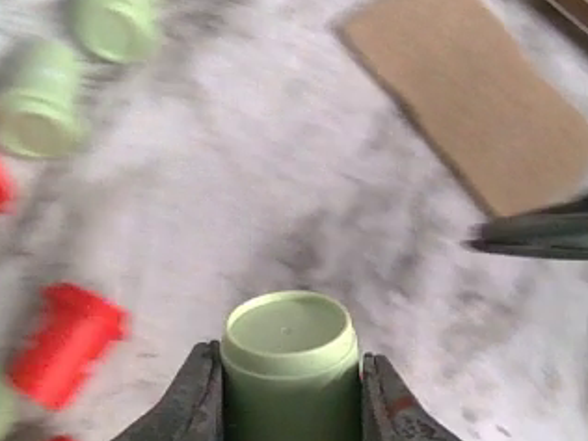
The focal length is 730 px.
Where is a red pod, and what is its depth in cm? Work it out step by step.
Position in the image: (80, 326)
Edge pixels: (31, 396), (95, 294)
Apparent span = sqrt((95 - 31)**2 + (396 - 294)**2) = 120 px
Real span ~ 4.3 cm
Distance from the camera = focal length * real span / apparent span = 730 * 4.3 / 120 = 26.2 cm
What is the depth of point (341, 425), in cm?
13.2
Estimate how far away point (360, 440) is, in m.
0.139
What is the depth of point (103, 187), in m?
0.319
